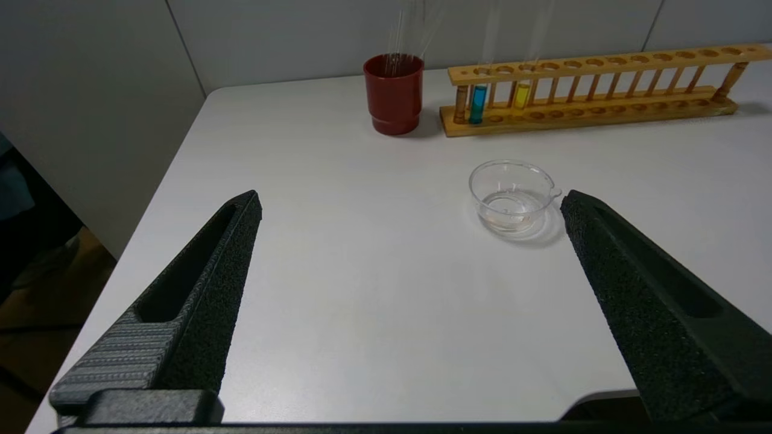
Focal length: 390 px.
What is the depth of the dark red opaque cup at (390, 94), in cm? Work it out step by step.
True size ≈ 7.2 cm
Opposite edges: (367, 94), (421, 95)
Size in the image = √((421 − 367)² + (95 − 94)²) = 54 px
Distance = focal length × true size ÷ size in the image = 390 × 7.2 ÷ 54 = 52.0 cm
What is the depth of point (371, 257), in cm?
40.0
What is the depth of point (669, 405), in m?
0.076
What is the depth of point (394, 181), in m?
0.478
